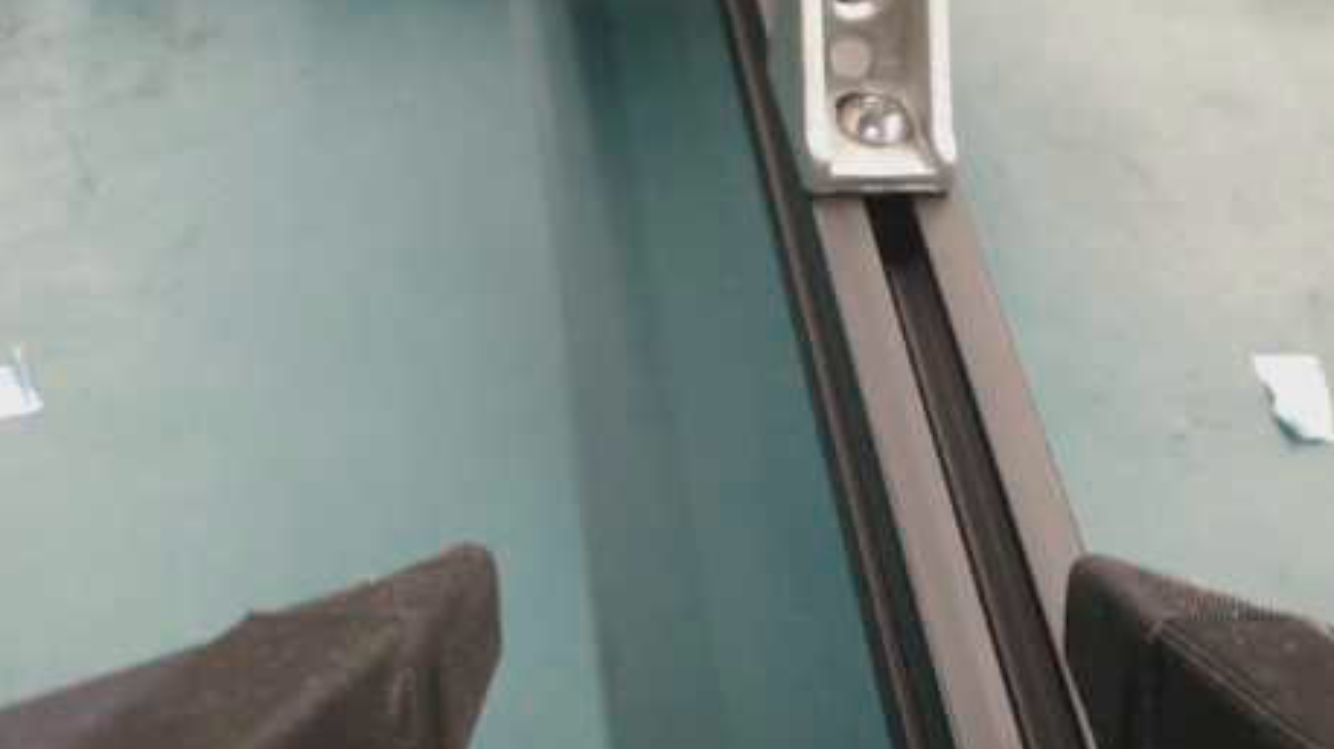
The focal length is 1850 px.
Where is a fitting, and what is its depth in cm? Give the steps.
Position in the image: (875, 33)
Edges: (772, 38), (947, 32)
Size in pixels = sqrt((947 - 772)^2 + (38 - 32)^2) = 175 px
Physical size: about 2.3 cm
Distance = focal length * physical size / size in pixels = 1850 * 2.3 / 175 = 24.3 cm
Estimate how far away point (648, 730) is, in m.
0.215
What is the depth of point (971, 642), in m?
0.182
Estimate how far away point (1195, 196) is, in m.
0.302
